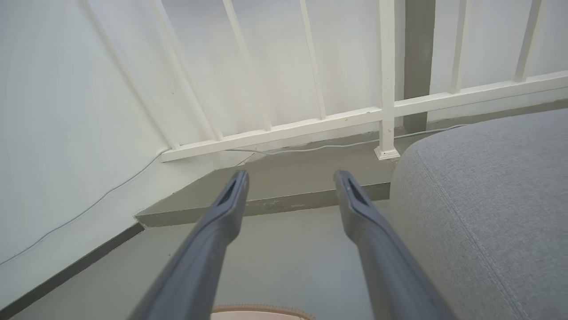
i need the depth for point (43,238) 69.6 centimetres
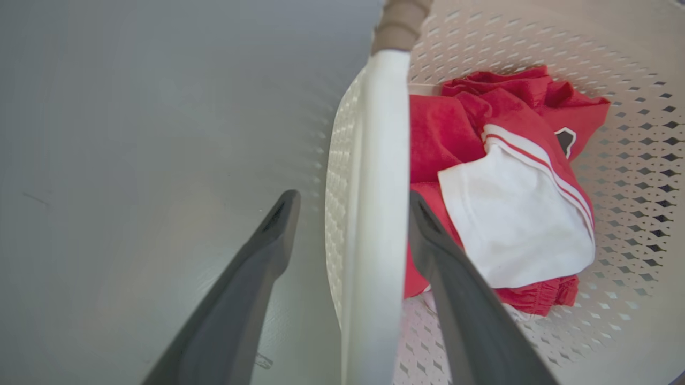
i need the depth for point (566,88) 20.2 centimetres
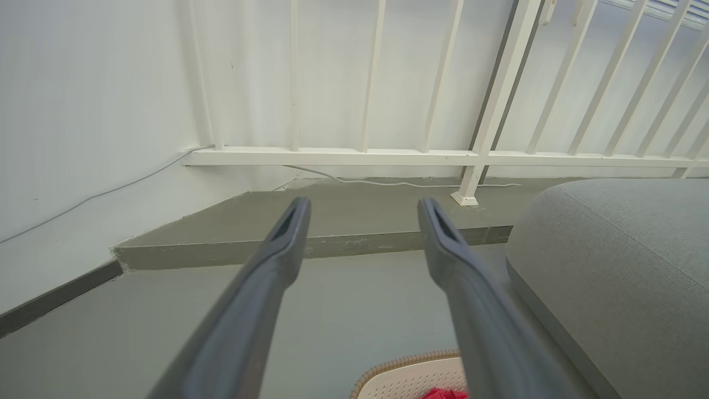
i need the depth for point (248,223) 73.8 centimetres
